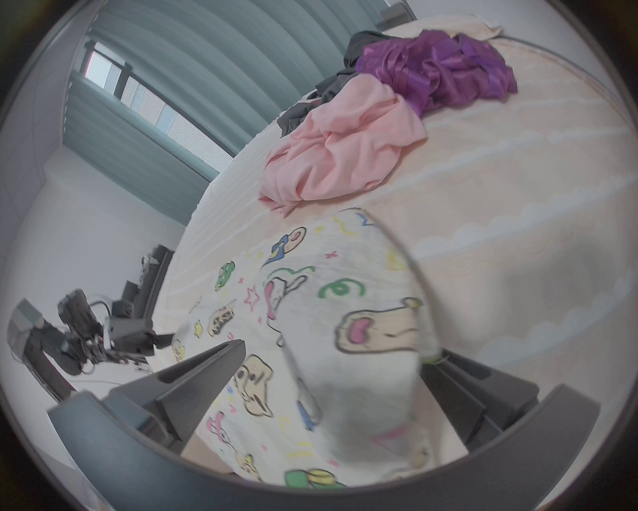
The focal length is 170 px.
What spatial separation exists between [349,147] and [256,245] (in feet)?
0.620

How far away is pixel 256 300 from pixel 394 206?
0.149 metres

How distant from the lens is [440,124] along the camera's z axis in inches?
5.80

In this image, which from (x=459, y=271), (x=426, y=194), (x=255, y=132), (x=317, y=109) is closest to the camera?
(x=459, y=271)

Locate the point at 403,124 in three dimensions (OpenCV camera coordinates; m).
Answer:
(0.091, -0.141, 0.145)

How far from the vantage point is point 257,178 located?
42.5cm

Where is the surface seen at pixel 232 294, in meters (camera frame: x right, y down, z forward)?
(-0.098, 0.043, 0.180)

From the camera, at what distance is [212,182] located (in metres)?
1.251

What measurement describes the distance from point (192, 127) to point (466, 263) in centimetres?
209.7

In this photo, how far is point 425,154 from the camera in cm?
14.6

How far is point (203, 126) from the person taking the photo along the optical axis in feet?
3.889

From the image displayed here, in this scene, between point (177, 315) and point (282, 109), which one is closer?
point (177, 315)

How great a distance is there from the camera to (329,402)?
0.072 metres

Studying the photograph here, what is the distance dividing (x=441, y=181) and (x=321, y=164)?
0.118 metres

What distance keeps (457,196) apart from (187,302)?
551 mm

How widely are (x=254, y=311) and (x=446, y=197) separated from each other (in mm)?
188

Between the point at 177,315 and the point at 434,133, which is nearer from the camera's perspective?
the point at 434,133

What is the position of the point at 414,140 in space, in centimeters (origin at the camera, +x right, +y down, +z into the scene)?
(10.4, -12.5, 14.9)

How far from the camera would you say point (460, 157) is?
0.120 meters

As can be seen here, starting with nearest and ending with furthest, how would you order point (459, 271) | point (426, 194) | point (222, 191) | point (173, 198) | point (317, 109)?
point (459, 271), point (426, 194), point (317, 109), point (222, 191), point (173, 198)

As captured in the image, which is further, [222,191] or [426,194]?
[222,191]

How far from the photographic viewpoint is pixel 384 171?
0.157 meters

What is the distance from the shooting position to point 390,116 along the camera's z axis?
14.4cm
